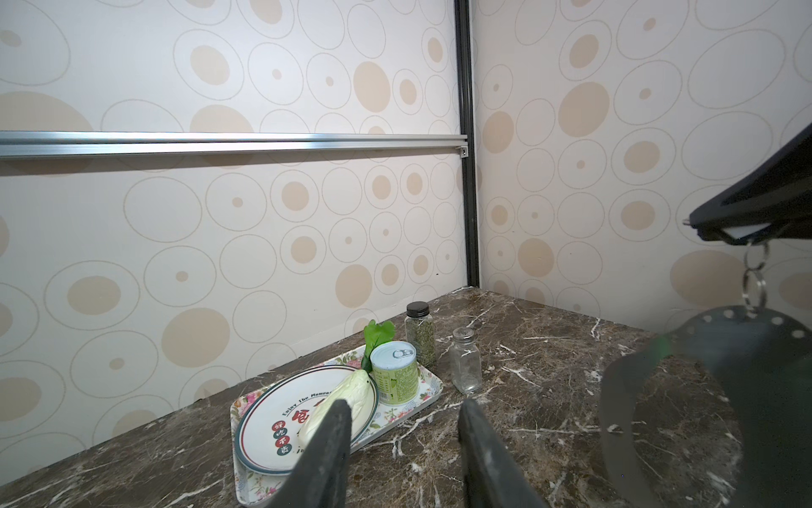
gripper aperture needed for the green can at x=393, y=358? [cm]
~6.8 centimetres

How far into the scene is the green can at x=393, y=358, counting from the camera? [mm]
~451 millimetres

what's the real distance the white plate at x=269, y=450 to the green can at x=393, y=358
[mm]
~199 millimetres

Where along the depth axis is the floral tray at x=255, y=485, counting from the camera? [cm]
~32.8 centimetres

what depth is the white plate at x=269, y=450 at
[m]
~0.372 metres

